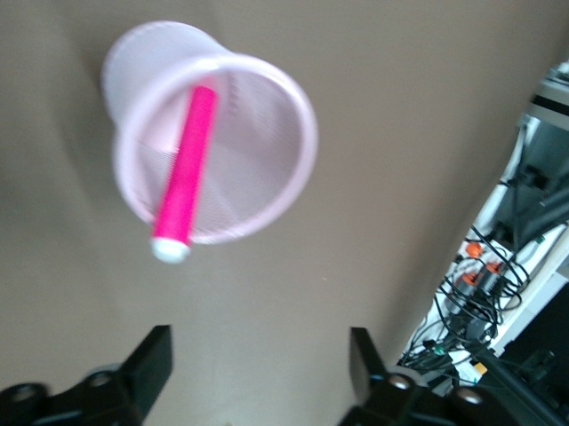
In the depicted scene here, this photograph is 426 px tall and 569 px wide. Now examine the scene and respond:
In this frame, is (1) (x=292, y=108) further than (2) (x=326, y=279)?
No

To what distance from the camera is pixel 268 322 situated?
17.09 inches

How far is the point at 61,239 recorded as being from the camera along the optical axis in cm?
24.0

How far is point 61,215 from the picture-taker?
23.0cm

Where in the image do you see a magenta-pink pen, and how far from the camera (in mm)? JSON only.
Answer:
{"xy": [184, 171], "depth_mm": 139}

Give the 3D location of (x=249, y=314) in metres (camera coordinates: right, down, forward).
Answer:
(-0.044, 0.118, 0.404)

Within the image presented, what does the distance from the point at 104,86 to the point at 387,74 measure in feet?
0.732

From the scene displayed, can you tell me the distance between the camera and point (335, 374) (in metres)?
0.659

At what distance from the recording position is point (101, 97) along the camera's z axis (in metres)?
0.203

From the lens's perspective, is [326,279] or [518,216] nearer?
[326,279]

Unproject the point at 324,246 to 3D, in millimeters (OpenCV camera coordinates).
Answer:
(43, 37, 397)

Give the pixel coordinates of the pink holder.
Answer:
(212, 143)

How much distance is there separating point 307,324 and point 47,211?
358mm

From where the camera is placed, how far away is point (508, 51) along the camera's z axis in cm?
35.8

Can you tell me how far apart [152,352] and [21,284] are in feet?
0.592

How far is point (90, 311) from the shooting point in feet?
0.946

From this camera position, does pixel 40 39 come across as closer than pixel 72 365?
Yes

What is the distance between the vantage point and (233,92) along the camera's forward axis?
0.757ft

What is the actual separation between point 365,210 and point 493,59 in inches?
8.06
